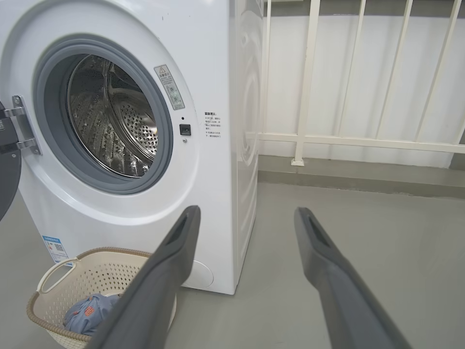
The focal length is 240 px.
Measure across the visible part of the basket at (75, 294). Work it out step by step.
Real size ≈ 22.3 cm
Endpoints: (48, 332), (109, 247)
Size in the image = sqrt((109 - 48)^2 + (332 - 247)^2) = 105 px
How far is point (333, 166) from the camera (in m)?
1.257
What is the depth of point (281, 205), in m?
1.036
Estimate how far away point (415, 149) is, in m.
1.146
